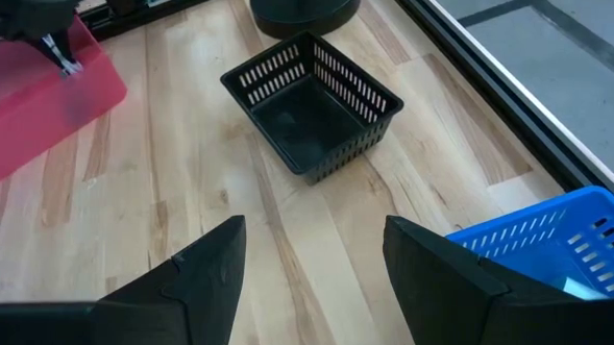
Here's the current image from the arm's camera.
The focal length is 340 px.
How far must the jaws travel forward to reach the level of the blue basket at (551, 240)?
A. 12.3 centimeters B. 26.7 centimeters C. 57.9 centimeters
A
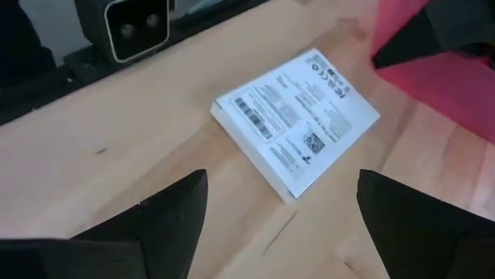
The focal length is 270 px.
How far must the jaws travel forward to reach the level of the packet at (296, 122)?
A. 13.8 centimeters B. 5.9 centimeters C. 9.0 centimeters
C
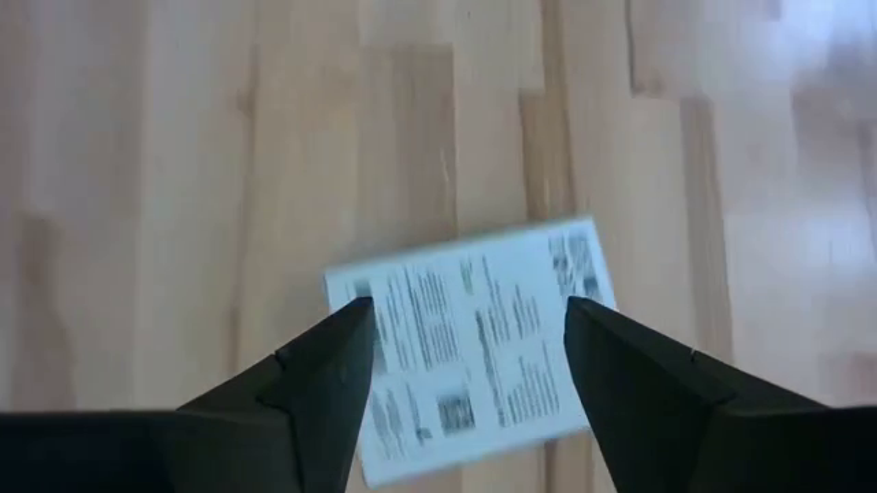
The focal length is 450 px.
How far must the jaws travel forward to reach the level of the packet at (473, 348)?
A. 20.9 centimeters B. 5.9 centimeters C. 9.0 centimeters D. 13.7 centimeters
B
